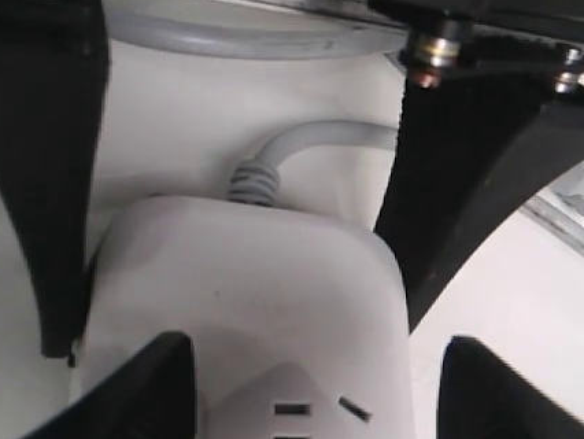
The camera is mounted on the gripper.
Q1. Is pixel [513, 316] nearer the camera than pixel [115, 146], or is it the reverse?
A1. Pixel [115, 146].

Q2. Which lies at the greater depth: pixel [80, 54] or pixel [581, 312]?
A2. Pixel [581, 312].

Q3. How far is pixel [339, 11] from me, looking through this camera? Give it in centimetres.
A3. 12.7 cm.

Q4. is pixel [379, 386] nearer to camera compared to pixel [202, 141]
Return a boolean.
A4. True

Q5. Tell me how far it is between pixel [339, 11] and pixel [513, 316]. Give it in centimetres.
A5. 11.9 cm.

